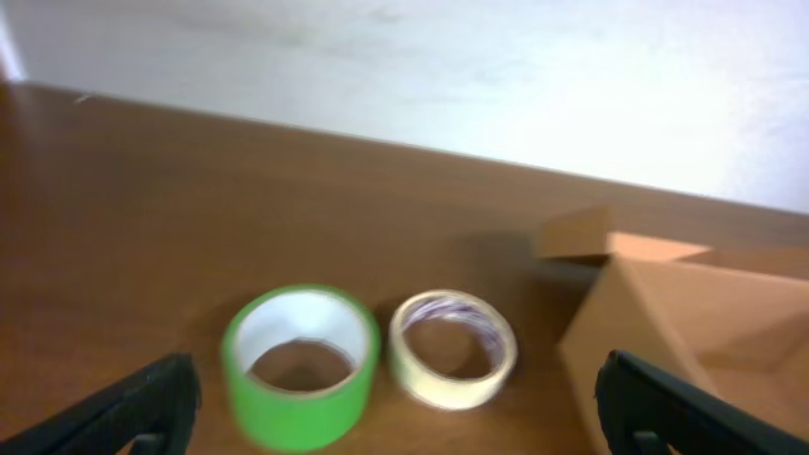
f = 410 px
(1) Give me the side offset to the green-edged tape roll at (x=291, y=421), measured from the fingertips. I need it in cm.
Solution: Left 6.1 cm.
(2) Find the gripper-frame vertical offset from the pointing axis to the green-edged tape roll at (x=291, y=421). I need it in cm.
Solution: Down 11.8 cm.
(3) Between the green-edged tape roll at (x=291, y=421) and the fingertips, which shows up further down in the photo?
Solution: The green-edged tape roll at (x=291, y=421).
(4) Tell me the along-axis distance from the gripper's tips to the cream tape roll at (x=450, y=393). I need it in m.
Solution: 0.123 m.
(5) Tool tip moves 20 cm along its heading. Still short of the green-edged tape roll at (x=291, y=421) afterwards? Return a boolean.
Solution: False
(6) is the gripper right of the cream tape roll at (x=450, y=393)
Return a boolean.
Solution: False
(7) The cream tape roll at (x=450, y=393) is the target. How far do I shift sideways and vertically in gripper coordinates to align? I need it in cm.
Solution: Right 3.0 cm, down 14.4 cm.
